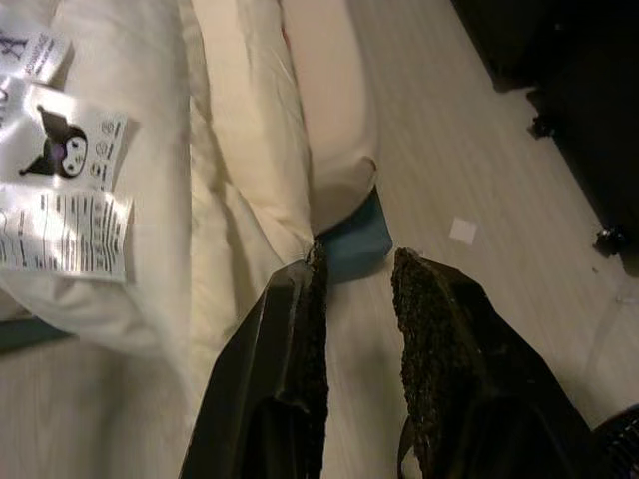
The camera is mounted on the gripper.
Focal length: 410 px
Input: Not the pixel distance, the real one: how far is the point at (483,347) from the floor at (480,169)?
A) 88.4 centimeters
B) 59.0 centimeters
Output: A) 88.4 centimeters
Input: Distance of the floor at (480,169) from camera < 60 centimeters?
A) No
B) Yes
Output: A) No
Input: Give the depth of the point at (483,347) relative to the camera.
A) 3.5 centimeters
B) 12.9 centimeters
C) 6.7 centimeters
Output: C) 6.7 centimeters
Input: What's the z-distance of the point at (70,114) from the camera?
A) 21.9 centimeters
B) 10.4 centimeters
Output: A) 21.9 centimeters
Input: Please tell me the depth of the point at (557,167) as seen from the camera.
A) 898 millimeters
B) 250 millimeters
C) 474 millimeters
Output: A) 898 millimeters
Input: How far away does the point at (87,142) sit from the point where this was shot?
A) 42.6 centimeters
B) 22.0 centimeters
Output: B) 22.0 centimeters
